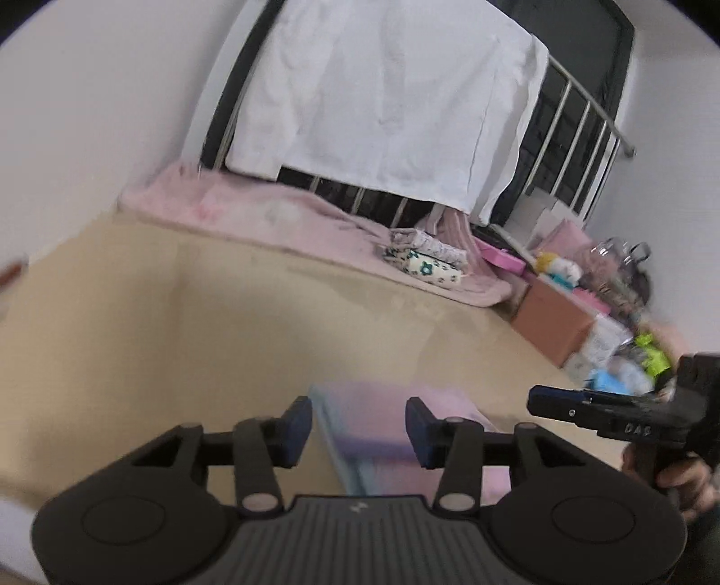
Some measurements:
Find the depth of the surface at x=451, y=318. Tell me briefly.

Maybe 598 mm.

Roughly how much farther back than the surface at x=425, y=435 is the surface at x=108, y=190? Tell me briefly.

Depth difference is 286 mm.

The surface at x=184, y=570 from the surface at x=451, y=318, distance? Tell me briefly.

Just about 596 mm.

Determine whether the surface at x=436, y=353 is located at a distance greater than 700 mm from the camera. (yes/no)

no

Camera-to-surface at x=134, y=235 range? Tell me briefly.

Around 390 mm.

From this vantage point, how far off is the surface at x=184, y=570? Tell me briefly.

Somewhere near 37 mm.

